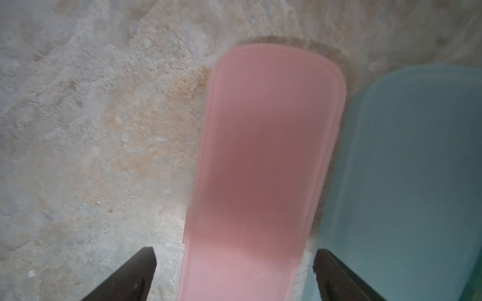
<question>To reach the pink case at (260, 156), how far do I go left or right, up or down, forward or back? Answer in metres. Reply in plain English.</question>
<answer>In the end effector's own frame, reaching the pink case takes a move of 0.017 m to the right, 0.039 m up and 0.039 m forward.</answer>
